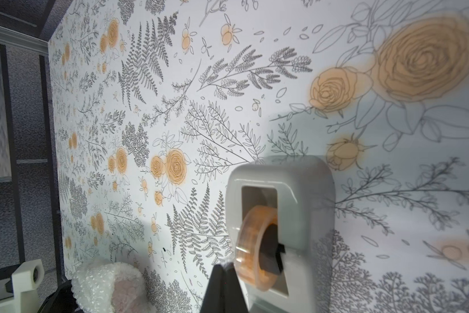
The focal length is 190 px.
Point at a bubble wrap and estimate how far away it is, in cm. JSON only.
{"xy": [108, 291], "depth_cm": 23.3}
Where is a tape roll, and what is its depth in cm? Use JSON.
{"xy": [261, 216], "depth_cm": 11.2}
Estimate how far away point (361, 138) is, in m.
0.12
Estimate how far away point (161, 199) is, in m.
0.26
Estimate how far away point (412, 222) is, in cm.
10.5
